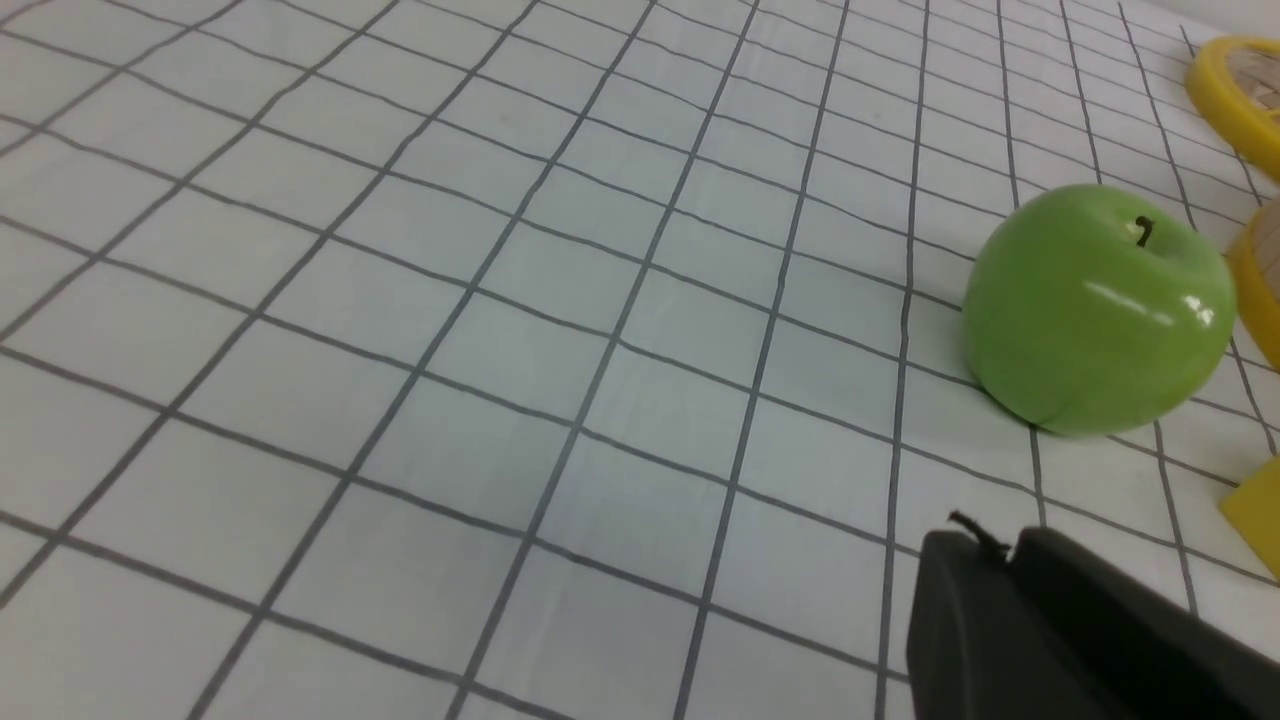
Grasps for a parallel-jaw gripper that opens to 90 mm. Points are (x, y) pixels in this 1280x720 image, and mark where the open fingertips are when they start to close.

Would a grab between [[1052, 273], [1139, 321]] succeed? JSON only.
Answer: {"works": false, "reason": "too_narrow"}

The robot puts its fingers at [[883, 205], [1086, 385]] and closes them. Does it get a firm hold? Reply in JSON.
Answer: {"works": false, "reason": "slips"}

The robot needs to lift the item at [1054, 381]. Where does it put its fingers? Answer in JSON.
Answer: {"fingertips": [[973, 235], [1215, 400]]}

